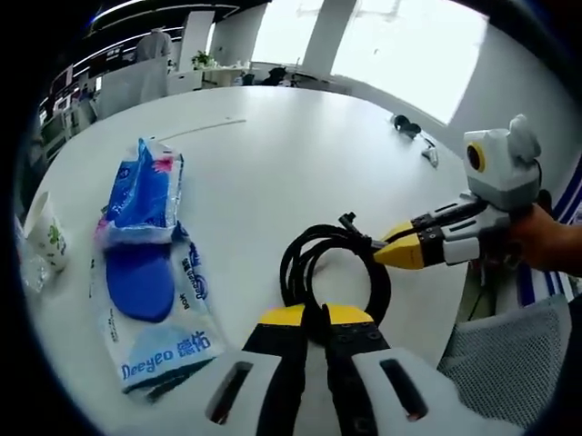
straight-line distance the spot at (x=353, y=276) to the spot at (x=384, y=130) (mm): 727
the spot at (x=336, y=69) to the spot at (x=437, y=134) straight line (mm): 1639
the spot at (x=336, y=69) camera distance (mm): 2052
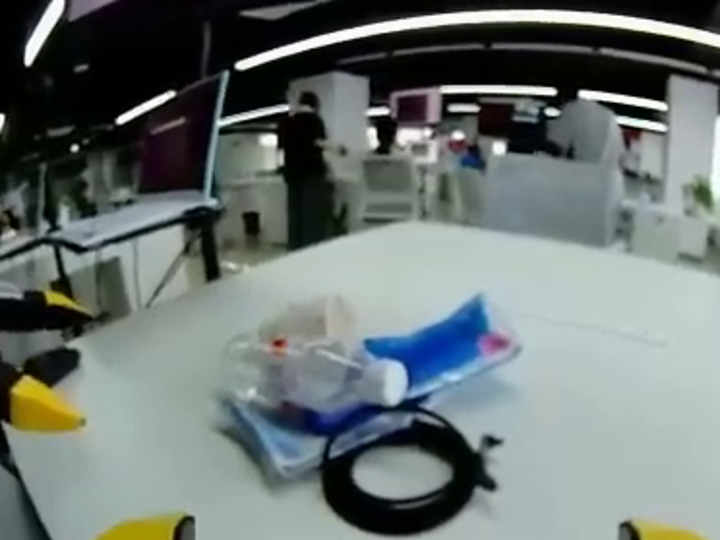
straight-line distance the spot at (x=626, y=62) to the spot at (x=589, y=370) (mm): 5899
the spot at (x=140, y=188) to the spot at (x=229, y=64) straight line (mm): 5370
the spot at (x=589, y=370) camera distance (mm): 380
